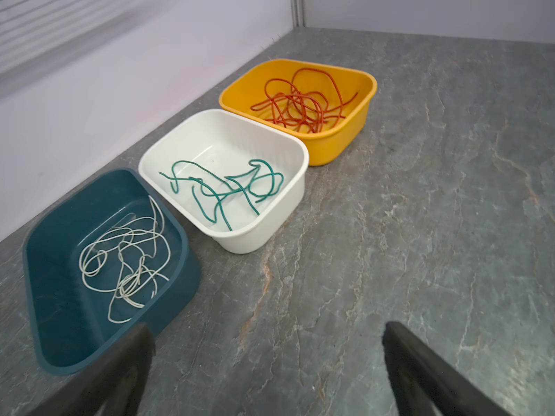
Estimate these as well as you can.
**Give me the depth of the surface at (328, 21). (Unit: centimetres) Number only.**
69.6

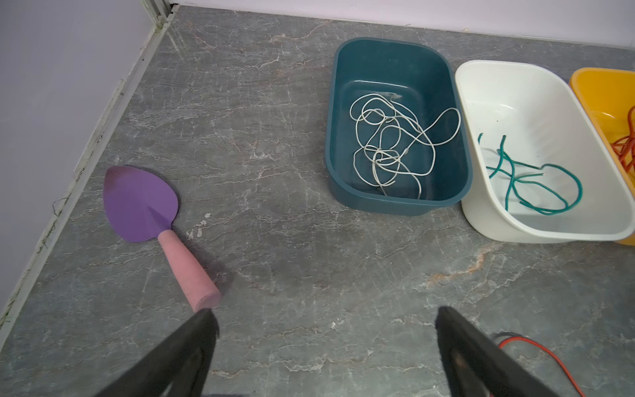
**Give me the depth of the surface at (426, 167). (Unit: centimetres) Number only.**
31.4

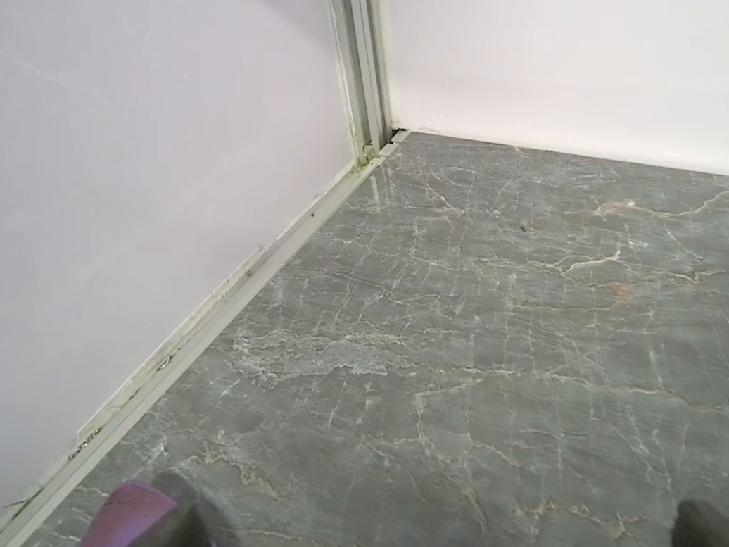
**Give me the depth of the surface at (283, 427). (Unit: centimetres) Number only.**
25.0

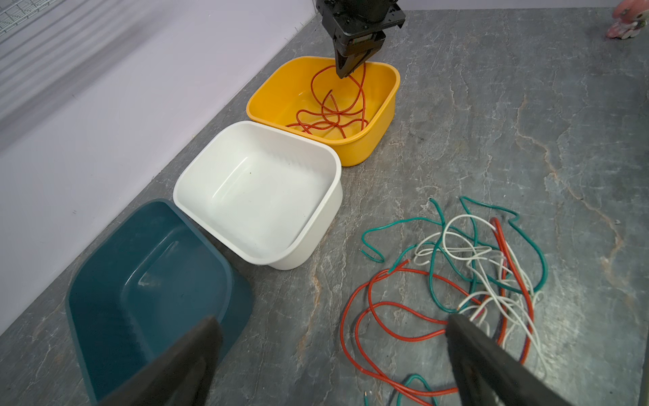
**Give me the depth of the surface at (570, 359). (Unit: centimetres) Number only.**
19.1

